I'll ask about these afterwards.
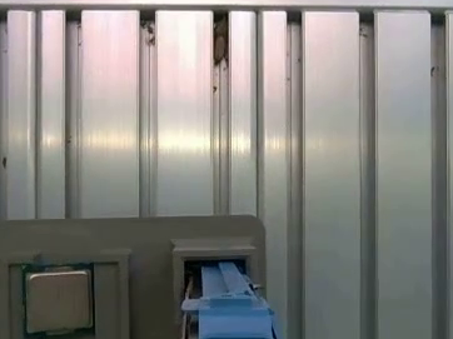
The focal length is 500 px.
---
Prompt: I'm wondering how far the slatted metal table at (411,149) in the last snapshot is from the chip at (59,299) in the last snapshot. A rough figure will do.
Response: It comes to 8 inches.

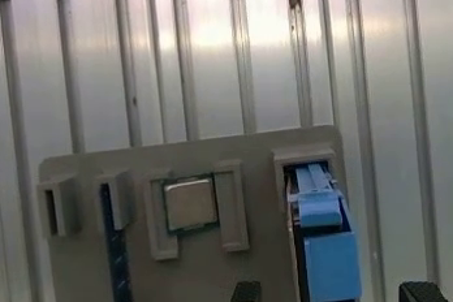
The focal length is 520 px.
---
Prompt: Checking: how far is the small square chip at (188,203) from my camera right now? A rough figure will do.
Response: The camera is 13 inches from the small square chip at (188,203).

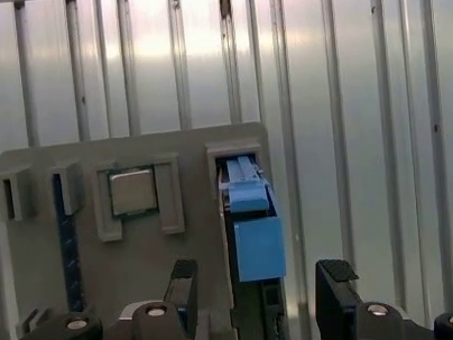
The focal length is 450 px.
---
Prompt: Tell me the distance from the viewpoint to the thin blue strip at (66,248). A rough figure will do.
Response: Around 13 inches.

